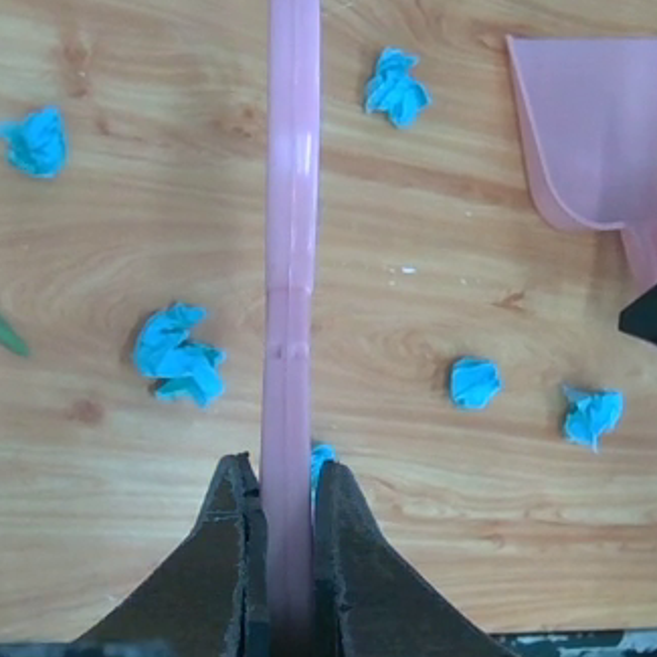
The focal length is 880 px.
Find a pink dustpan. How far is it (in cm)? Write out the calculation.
Position in the image: (605, 89)
Edge pixels: (602, 38), (637, 280)
Apparent size = √((637 - 602)² + (280 - 38)²) = 245 px
Physical size ≈ 15.7 cm
Distance = focal length · physical size / apparent size = 880 · 15.7 / 245 = 56.4 cm
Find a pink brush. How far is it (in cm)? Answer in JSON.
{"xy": [296, 11], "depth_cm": 16.5}
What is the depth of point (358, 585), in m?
0.09
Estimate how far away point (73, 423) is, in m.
0.43
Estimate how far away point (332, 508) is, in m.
0.12
